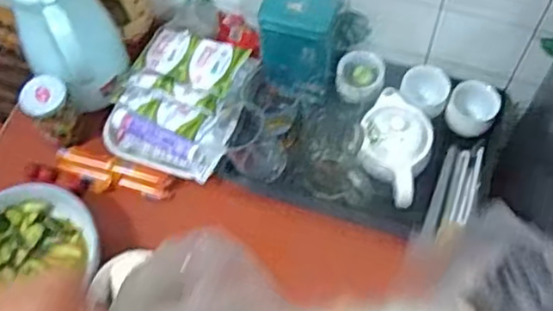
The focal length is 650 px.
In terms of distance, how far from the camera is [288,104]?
3.026ft

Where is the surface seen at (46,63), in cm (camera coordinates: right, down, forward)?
(-30.3, -12.3, 85.8)

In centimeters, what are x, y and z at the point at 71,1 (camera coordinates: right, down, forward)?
(-25.8, -19.6, 81.4)

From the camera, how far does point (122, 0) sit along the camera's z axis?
3.042 ft

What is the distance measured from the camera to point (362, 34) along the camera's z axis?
89.5 cm

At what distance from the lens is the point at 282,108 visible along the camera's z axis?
3.034ft

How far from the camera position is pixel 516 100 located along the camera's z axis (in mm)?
935

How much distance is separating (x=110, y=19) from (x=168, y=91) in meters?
0.136

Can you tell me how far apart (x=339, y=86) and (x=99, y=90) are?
0.338m

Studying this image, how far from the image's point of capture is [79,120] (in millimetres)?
928

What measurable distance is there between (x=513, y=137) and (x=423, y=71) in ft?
0.616

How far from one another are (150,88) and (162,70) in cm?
3.0

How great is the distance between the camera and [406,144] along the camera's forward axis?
0.828m

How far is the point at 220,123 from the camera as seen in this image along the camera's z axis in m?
0.913

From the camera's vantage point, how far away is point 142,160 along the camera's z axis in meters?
0.911

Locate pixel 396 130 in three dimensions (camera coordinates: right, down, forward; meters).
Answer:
(0.152, -0.033, 0.826)
